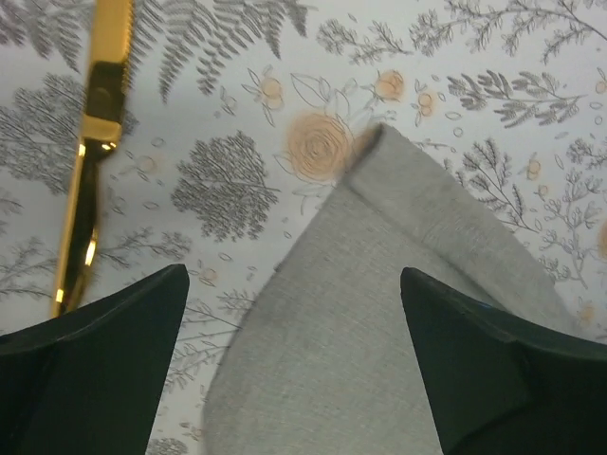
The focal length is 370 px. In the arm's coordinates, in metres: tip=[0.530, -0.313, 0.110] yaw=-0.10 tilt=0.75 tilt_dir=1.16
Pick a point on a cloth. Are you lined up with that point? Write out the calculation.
Cloth: at (319, 376)
Spot straight below the gripper: (257, 239)
Gap right in the image ≈ 0.042 m
Gap up in the image ≈ -0.099 m
Image right, in the arm's axes = (cos(yaw), sin(yaw)) = (cos(-0.10), sin(-0.10)) = (0.995, -0.100)
Image up, in the arm's axes = (-sin(yaw), cos(yaw)) = (0.100, 0.995)
Move = gap right * image right + gap up * image up = 0.042 * (0.995, -0.100) + (-0.099) * (0.100, 0.995) = (0.032, -0.103) m
Target = tip + move = (0.530, -0.313) + (0.032, -0.103) = (0.562, -0.416) m
Length of the move = sqrt(0.032^2 + (-0.103)^2) = 0.108 m
Lined up (within 0.02 m)? 0.108 >= 0.02, so no
